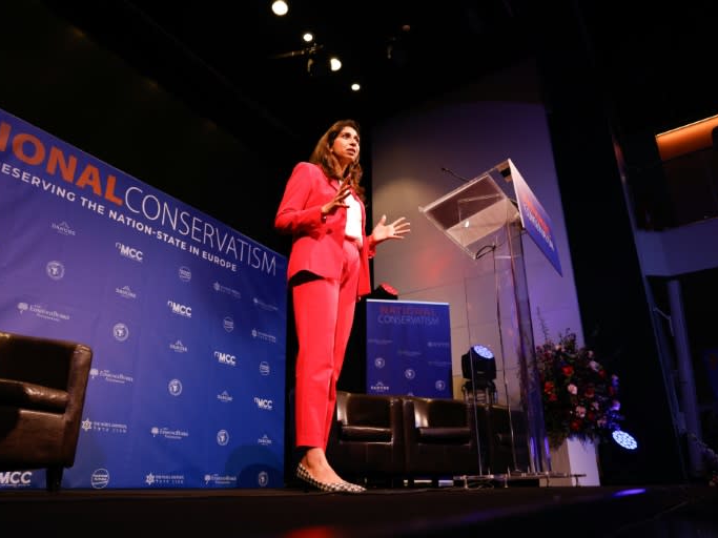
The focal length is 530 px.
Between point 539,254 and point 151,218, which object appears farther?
point 539,254

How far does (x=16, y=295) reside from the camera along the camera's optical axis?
3.37 metres

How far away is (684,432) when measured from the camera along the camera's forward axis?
5.83 m

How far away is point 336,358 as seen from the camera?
6.68 ft

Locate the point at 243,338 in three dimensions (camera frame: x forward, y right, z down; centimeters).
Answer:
(508, -112, 67)

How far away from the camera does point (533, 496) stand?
3.76 ft

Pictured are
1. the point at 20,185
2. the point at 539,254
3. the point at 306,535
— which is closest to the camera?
the point at 306,535

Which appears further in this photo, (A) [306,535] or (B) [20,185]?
(B) [20,185]

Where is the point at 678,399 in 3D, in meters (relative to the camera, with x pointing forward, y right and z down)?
(6.98, 4.13, 1.69)

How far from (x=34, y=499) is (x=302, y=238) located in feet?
4.05

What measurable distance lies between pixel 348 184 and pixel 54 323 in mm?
2620

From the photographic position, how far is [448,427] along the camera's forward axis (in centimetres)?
446

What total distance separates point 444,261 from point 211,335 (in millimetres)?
3128

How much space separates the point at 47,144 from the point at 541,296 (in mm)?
4848

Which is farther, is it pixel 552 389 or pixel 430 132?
pixel 430 132

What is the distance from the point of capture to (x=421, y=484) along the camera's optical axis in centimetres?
487

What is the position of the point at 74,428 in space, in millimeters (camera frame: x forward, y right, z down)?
(2790, -1527, 853)

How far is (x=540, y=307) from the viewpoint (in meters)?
5.74

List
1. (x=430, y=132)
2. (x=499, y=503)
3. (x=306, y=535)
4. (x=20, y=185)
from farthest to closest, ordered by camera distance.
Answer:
(x=430, y=132) > (x=20, y=185) > (x=499, y=503) > (x=306, y=535)

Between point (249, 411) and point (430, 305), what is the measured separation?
7.54 feet

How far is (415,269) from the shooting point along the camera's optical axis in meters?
6.85

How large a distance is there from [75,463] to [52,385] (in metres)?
0.85

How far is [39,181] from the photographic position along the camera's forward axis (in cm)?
372
